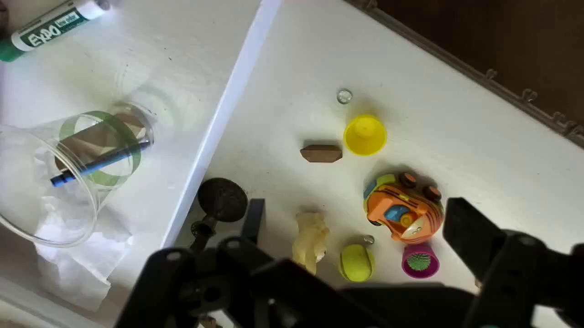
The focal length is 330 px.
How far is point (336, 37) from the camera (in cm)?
44.0
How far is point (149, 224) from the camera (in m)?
0.65
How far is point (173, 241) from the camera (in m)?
0.68
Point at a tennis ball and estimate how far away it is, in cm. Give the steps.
Location: (357, 261)
Endpoints: (339, 263), (374, 263)
Size in the image = 374 - 339 = 35 px
Actual size: about 5.8 cm
Distance = focal length * actual size / size in the image = 330 * 5.8 / 35 = 54.7 cm
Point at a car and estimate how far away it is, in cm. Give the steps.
Location: (406, 210)
Endpoints: (372, 181), (437, 230)
Size in the image = sqrt((437 - 372)^2 + (230 - 181)^2) = 81 px
Actual size: about 11.4 cm
Distance = focal length * actual size / size in the image = 330 * 11.4 / 81 = 46.4 cm
